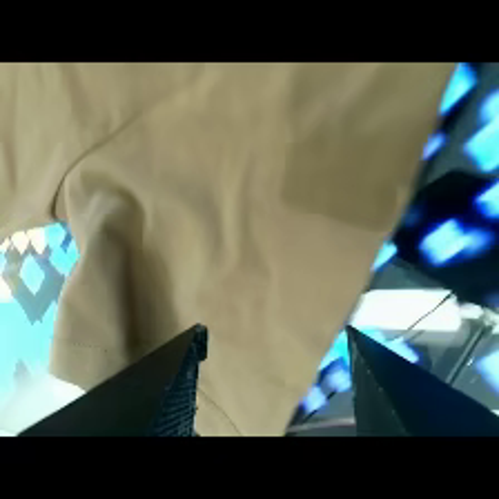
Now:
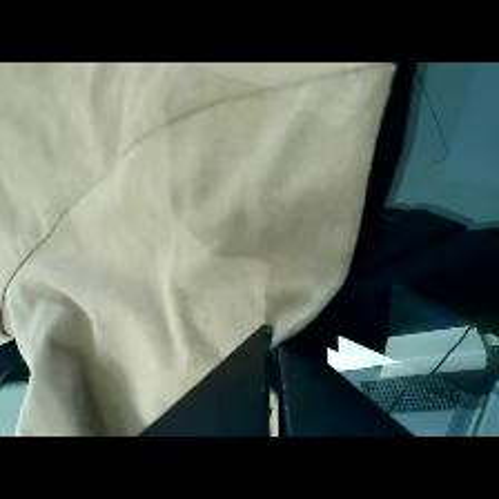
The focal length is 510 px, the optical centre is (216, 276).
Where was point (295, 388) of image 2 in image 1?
on the gripper
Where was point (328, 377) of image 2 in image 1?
on the gripper
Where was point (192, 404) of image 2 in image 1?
on the gripper
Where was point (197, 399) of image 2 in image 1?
on the gripper
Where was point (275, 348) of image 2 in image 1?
on the gripper
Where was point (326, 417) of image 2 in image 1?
on the gripper
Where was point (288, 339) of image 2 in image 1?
on the gripper
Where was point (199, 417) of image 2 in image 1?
on the gripper
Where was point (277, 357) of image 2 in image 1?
on the gripper
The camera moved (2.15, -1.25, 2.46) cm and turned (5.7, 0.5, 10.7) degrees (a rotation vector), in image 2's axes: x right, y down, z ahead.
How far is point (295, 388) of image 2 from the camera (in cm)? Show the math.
Same point in image 1: it moves with the camera, so can't triangulate
Estimated depth ≈ 12.2 cm
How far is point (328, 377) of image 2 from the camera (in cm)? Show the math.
Same point in image 1: it moves with the camera, so can't triangulate
Estimated depth ≈ 12.3 cm
